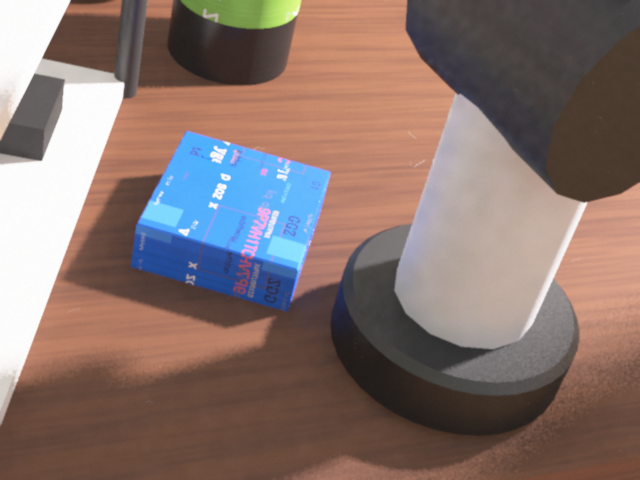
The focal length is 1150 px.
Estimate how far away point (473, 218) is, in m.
0.47
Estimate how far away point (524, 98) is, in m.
0.41
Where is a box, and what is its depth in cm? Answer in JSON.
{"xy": [231, 221], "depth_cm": 55.4}
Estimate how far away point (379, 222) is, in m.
0.62
